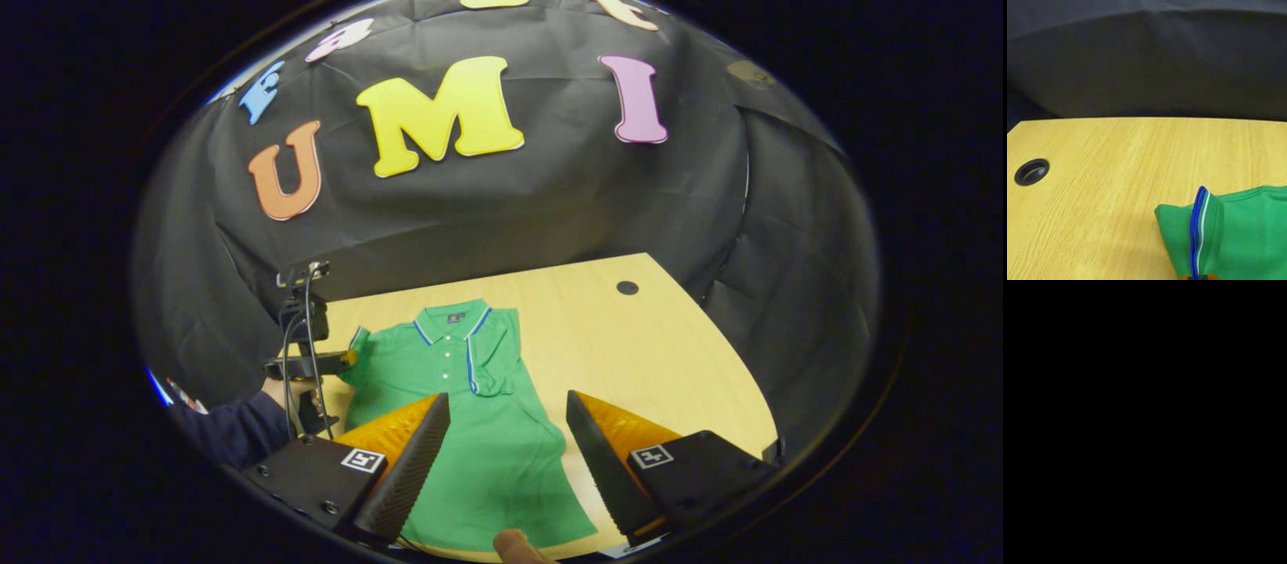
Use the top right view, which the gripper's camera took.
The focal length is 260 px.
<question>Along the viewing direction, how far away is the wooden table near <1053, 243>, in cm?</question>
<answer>21.8 cm</answer>
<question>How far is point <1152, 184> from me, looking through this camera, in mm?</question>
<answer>271 mm</answer>
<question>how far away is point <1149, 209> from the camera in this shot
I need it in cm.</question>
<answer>24.1 cm</answer>
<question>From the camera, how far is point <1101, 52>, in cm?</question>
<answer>35.1 cm</answer>
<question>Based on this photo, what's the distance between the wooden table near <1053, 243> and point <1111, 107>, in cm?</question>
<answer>25.6 cm</answer>
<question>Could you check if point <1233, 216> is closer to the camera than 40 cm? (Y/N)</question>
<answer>Y</answer>
